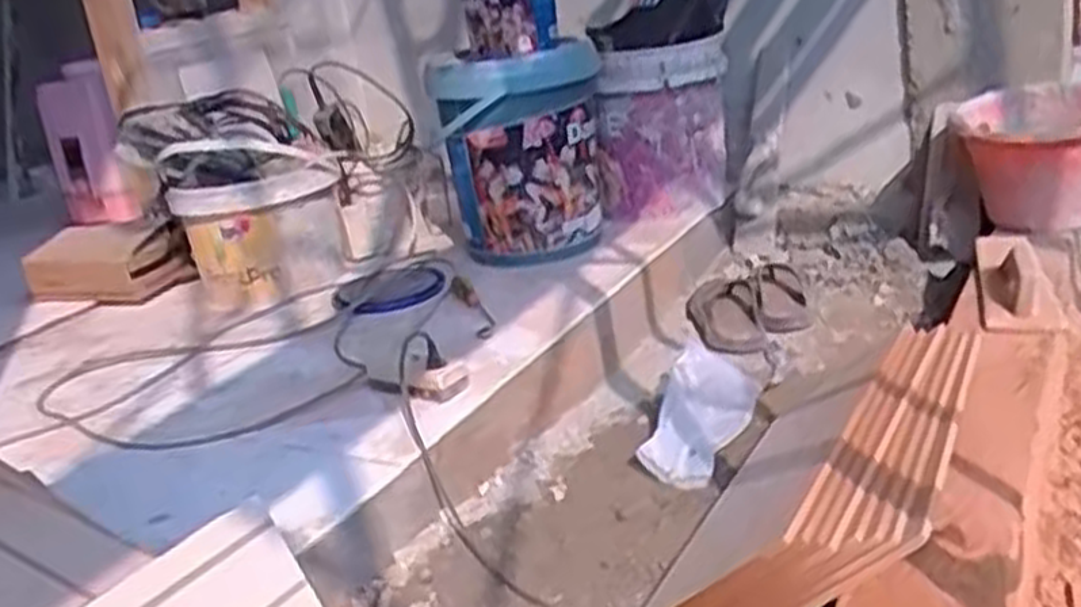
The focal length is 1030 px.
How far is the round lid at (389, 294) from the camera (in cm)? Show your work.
Edge pixels: (332, 303), (447, 280)
Actual size: about 20.3 cm
Apparent size = sqrt((447 - 332)^2 + (303 - 280)^2) = 117 px
Depth = focal length * actual size / apparent size = 1030 * 20.3 / 117 = 178.7 cm
